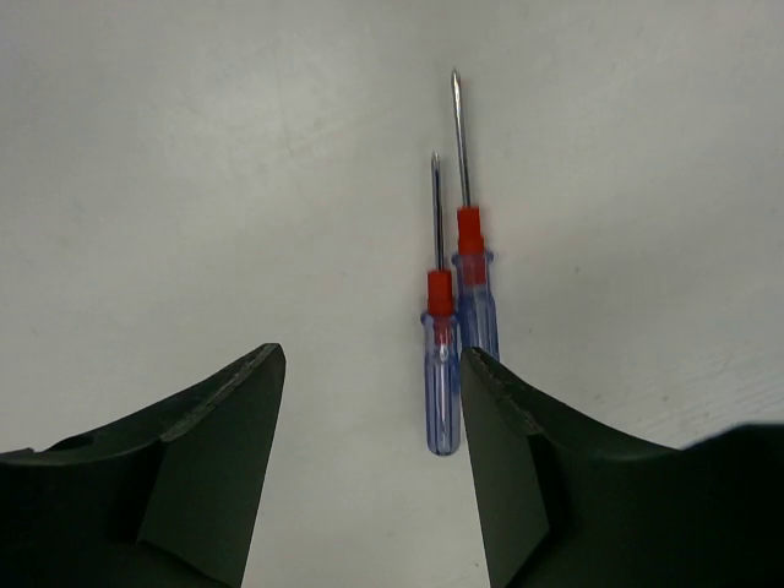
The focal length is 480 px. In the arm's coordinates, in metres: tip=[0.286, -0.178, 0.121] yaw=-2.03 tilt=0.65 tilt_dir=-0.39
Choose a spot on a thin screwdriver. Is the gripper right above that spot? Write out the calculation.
Thin screwdriver: at (442, 379)
Spot straight below the gripper: (386, 289)
Gap right in the image ≈ 0.030 m
Gap up in the image ≈ -0.044 m
Image right, in the arm's axes = (cos(yaw), sin(yaw)) = (cos(-2.03), sin(-2.03)) = (-0.443, -0.896)
Image up, in the arm's axes = (-sin(yaw), cos(yaw)) = (0.896, -0.443)
Move = gap right × image right + gap up × image up = 0.030 × (-0.443, -0.896) + (-0.044) × (0.896, -0.443) = (-0.053, -0.007) m
New position = tip + move = (0.286, -0.178) + (-0.053, -0.007) = (0.233, -0.185) m
Length of the move = √((-0.053)² + (-0.007)²) = 0.053 m
Lined up (within 0.02 m)? 0.053 ≥ 0.02, so no
